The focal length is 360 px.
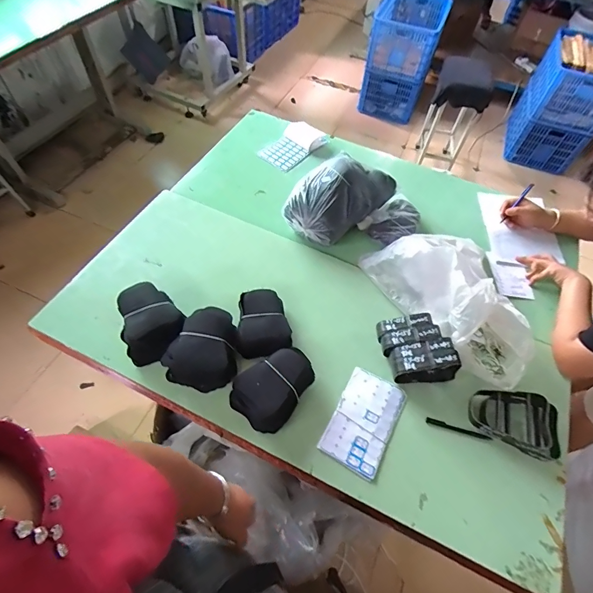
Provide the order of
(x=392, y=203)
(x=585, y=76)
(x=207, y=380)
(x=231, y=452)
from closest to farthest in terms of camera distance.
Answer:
(x=207, y=380) → (x=231, y=452) → (x=392, y=203) → (x=585, y=76)

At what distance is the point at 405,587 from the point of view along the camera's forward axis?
3.977 feet

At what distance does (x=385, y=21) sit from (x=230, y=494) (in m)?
2.702

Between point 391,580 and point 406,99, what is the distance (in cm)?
267.8

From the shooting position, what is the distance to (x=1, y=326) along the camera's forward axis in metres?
1.506

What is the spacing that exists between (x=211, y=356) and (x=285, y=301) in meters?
0.297

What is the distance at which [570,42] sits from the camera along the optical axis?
2078 millimetres

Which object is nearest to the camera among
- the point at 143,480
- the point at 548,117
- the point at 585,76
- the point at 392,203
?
the point at 143,480

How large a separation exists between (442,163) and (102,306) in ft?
6.991

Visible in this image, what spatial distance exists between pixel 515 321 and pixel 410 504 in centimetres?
47.0

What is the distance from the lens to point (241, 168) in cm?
111.9

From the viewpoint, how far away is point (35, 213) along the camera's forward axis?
1738mm

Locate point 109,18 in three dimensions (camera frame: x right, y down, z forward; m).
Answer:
(-0.899, -1.334, 1.724)

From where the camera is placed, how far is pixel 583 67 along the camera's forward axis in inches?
76.13

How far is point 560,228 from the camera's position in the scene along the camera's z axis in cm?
109.9

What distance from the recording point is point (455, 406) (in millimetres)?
788

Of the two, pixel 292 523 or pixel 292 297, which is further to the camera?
pixel 292 297

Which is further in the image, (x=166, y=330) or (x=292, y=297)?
(x=292, y=297)

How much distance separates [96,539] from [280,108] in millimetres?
2873

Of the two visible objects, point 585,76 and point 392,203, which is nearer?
point 392,203

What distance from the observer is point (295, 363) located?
2.487 feet

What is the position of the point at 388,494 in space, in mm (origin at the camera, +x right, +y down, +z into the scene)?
(177, 381, 692)

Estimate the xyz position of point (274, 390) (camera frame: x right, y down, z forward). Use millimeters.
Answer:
(-44, 186, 716)
